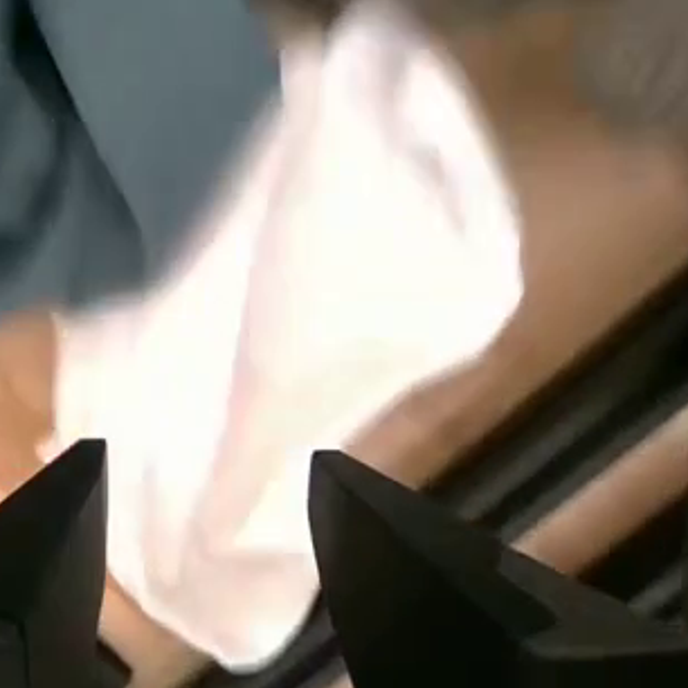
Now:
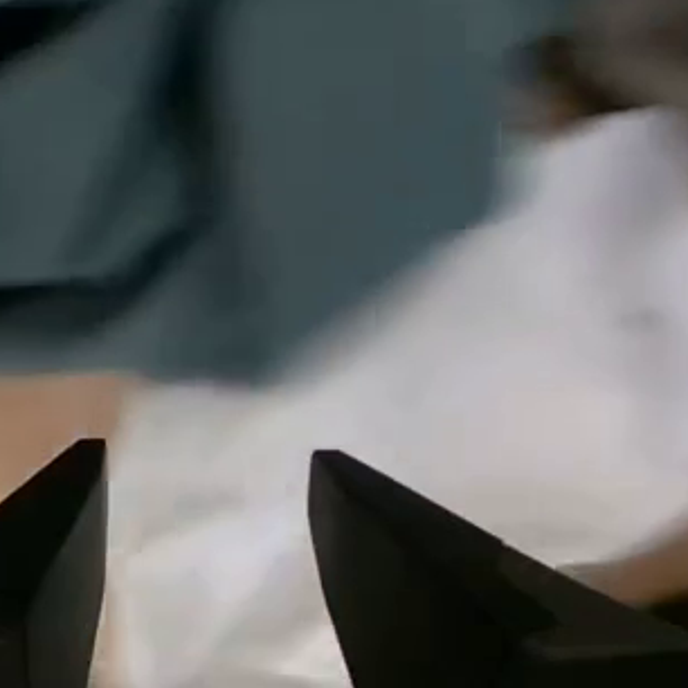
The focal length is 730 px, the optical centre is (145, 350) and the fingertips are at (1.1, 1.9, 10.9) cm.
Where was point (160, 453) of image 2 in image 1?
[90, 357]
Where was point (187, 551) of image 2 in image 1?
[138, 448]
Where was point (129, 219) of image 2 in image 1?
[11, 159]
